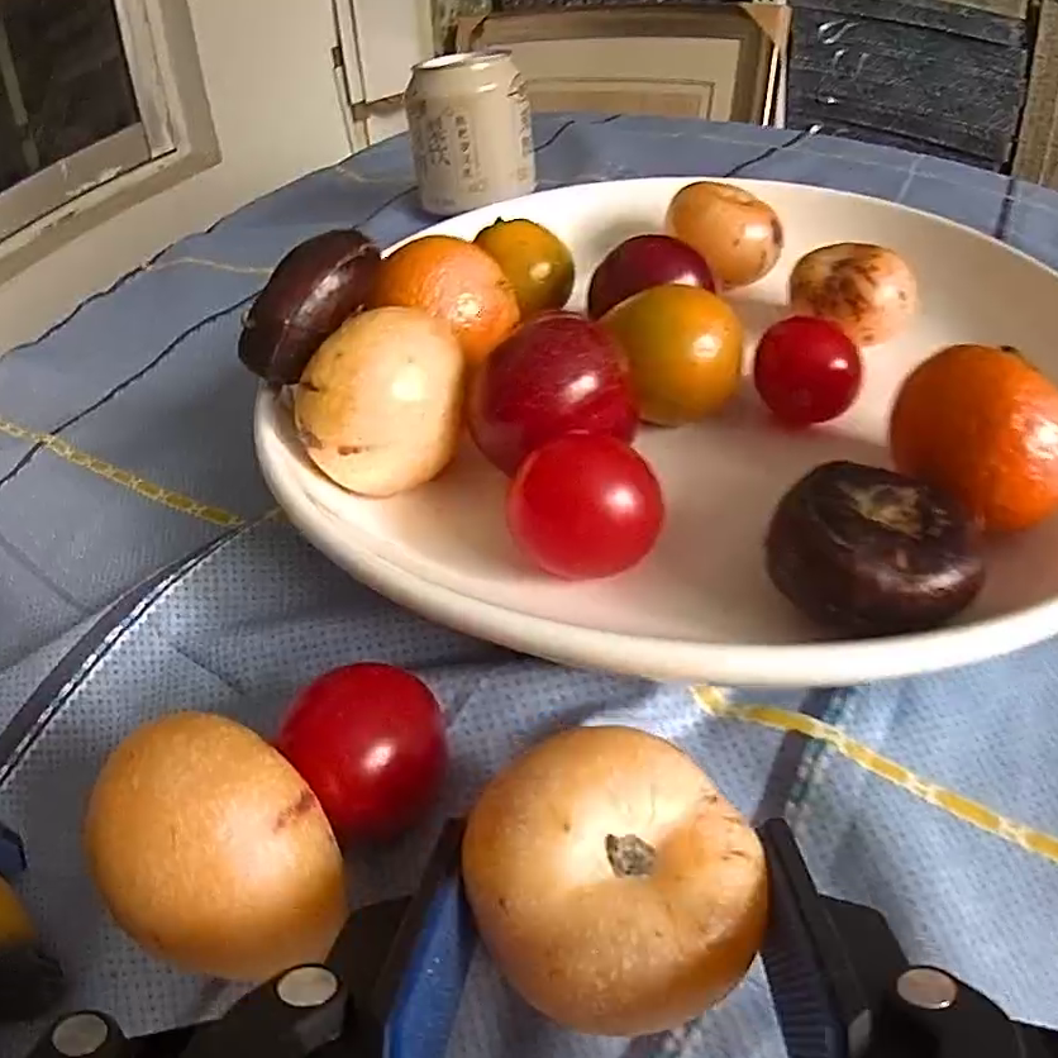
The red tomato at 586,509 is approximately 0.030 m in width.
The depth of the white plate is 0.158 m.
